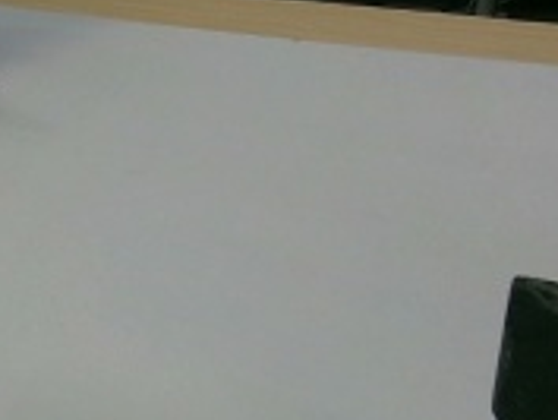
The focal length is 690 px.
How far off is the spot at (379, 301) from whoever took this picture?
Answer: About 24.8 cm.
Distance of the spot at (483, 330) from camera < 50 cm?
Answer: Yes.
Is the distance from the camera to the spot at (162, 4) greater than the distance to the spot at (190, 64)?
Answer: Yes.
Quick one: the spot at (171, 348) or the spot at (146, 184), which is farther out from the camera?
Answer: The spot at (146, 184).
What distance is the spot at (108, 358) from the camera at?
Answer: About 23.0 cm.
